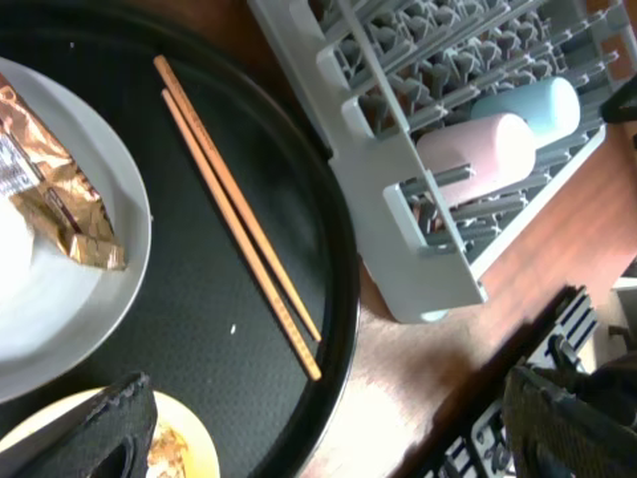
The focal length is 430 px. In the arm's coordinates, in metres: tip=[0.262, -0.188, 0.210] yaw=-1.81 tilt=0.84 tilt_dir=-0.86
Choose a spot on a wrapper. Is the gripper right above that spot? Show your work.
Wrapper: pixel (15, 148)
Going straight down, the gripper lands at: (143, 344)
Error right in the image ~ -0.079 m
Error up in the image ~ 0.106 m
Image right, in the arm's axes = (cos(yaw), sin(yaw)) = (cos(-1.81), sin(-1.81)) = (-0.237, -0.972)
Image up, in the arm's axes = (-sin(yaw), cos(yaw)) = (0.972, -0.237)
Move = error right * image right + error up * image up = -0.079 * (-0.237, -0.972) + 0.106 * (0.972, -0.237) = (0.122, 0.052) m
Goal = tip + move = (0.262, -0.188) + (0.122, 0.052) = (0.384, -0.136) m
Length of the move = sqrt(0.122**2 + 0.052**2) = 0.133 m
Lined up (within 0.02 m)? 0.133 >= 0.02, so no
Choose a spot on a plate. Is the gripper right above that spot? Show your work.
Plate: pixel (59, 318)
Going straight down, the gripper lands at: (143, 344)
Error right in the image ~ -0.048 m
Error up in the image ~ 0.016 m
Image right, in the arm's axes = (cos(yaw), sin(yaw)) = (cos(-1.81), sin(-1.81)) = (-0.237, -0.972)
Image up, in the arm's axes = (-sin(yaw), cos(yaw)) = (0.972, -0.237)
Move = error right * image right + error up * image up = -0.048 * (-0.237, -0.972) + 0.016 * (0.972, -0.237) = (0.027, 0.043) m
Goal = tip + move = (0.262, -0.188) + (0.027, 0.043) = (0.289, -0.145) m
Length of the move = sqrt(0.027**2 + 0.043**2) = 0.051 m
Lined up (within 0.02 m)? 0.051 >= 0.02, so no
